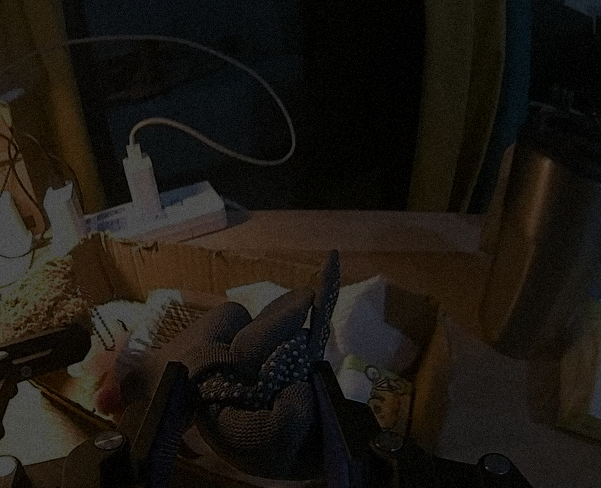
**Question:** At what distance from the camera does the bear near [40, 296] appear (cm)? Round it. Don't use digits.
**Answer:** fifteen centimetres

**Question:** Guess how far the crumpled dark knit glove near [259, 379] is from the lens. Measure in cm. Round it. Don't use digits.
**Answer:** eleven centimetres

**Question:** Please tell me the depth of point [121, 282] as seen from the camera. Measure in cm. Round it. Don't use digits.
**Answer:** twenty-eight centimetres

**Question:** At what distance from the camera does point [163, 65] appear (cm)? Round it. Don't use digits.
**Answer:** fifty-seven centimetres

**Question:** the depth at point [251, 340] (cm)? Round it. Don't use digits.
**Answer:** eleven centimetres

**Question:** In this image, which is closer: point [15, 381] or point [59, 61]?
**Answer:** point [15, 381]

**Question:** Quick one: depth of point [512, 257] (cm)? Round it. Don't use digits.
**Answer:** twenty-two centimetres

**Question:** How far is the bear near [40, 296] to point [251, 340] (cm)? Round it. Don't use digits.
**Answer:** eleven centimetres

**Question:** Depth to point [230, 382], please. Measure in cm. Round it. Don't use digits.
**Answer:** ten centimetres

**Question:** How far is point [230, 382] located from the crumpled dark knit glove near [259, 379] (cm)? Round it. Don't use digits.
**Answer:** one centimetre

